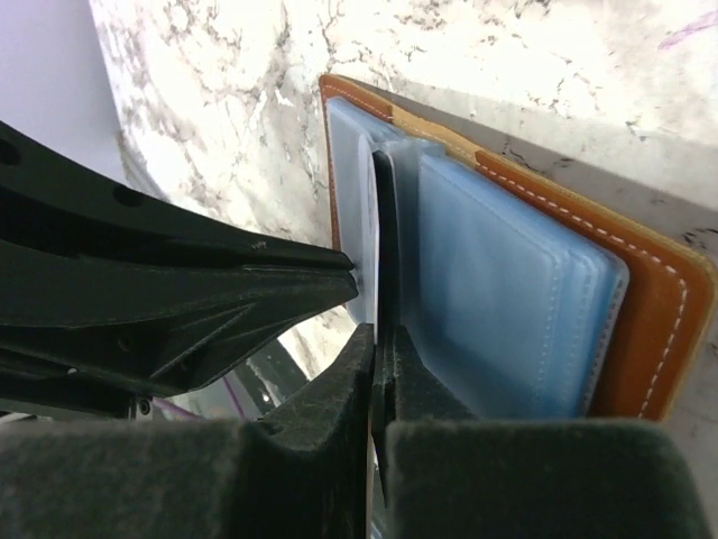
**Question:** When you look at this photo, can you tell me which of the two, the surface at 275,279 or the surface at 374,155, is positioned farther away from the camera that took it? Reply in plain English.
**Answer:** The surface at 275,279, it's more distant.

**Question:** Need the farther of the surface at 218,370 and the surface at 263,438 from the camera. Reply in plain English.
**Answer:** The surface at 218,370 is further away.

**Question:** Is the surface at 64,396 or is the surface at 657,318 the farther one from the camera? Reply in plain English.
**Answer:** My answer is the surface at 64,396.

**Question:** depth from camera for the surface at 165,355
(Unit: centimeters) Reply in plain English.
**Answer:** Around 17.8 cm.

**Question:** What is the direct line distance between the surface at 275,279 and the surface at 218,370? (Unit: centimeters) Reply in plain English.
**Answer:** About 5.0 cm, straight-line.

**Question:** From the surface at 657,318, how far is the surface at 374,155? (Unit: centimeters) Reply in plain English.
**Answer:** About 7.9 cm, straight-line.

